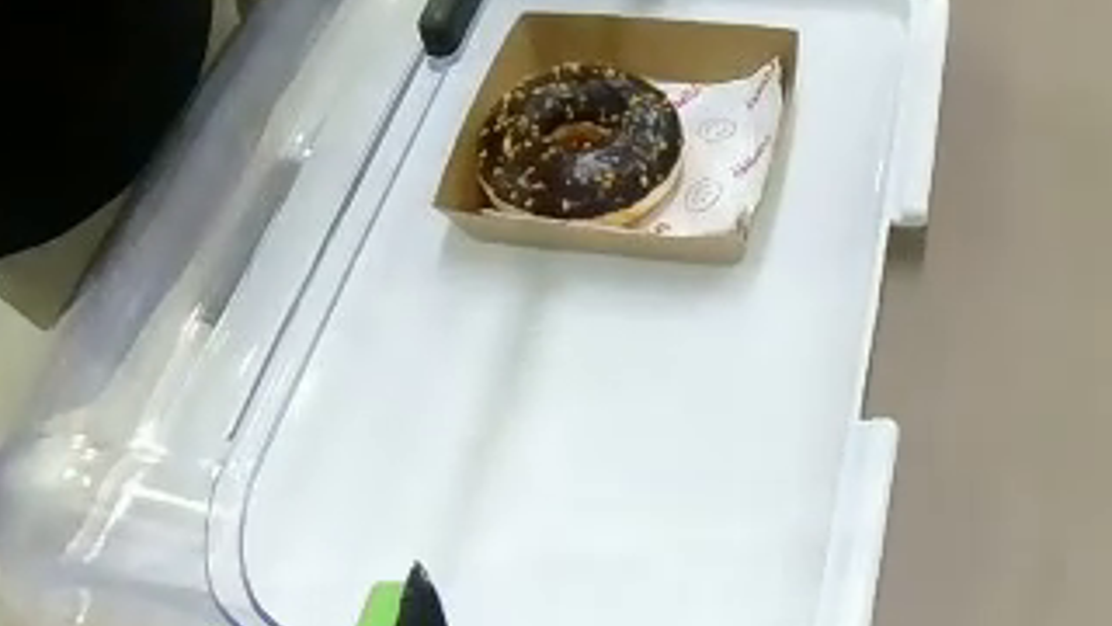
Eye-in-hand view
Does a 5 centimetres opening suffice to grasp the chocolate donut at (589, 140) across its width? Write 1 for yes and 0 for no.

0

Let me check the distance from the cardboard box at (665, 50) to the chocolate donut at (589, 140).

7.3 centimetres

